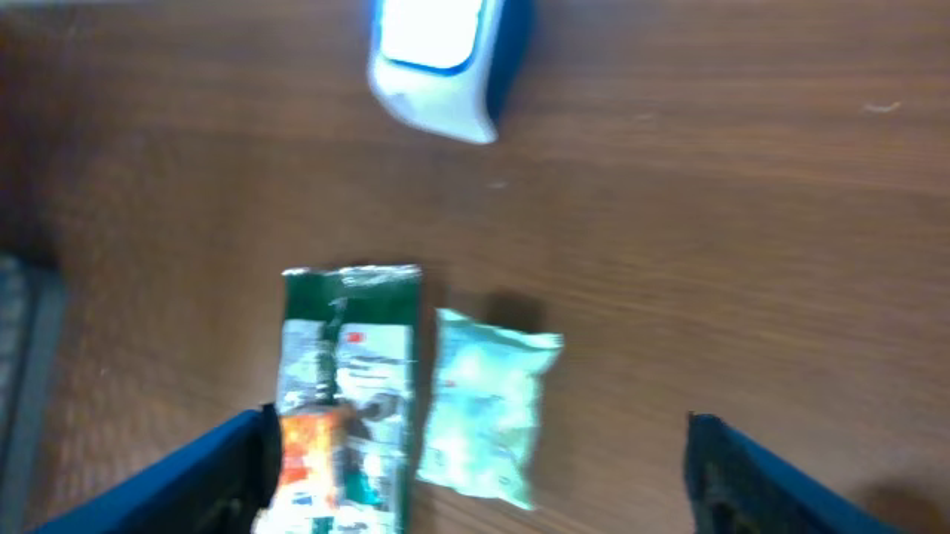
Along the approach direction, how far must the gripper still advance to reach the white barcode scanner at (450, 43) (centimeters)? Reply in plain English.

The approach-axis offset between the TCP and the white barcode scanner at (450, 43) is 26.8 centimeters.

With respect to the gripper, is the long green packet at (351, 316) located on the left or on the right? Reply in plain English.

The long green packet at (351, 316) is positioned to the gripper's left.

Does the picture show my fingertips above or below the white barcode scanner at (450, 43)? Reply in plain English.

In the picture, the fingertips are below the white barcode scanner at (450, 43).

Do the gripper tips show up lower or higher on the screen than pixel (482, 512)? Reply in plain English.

In the image, the gripper tips appear higher than pixel (482, 512).

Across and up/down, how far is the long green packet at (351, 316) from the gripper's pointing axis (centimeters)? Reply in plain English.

The sideways and vertical offset from the gripper's axis to the long green packet at (351, 316) is 9.6 centimeters to the left and 12.4 centimeters down.

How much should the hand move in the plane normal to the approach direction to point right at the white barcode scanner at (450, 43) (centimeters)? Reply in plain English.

In the gripper frame, pointing the fingers straight at the white barcode scanner at (450, 43) calls for a shift of 1.5 centimeters to the left and 7.3 centimeters up.

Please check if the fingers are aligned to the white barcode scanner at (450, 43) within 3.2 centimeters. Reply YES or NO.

NO

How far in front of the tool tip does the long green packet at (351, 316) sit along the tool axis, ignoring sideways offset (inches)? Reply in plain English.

The forward offset of the long green packet at (351, 316) from the gripper's fingertips along the approach axis is 10.1 inches.

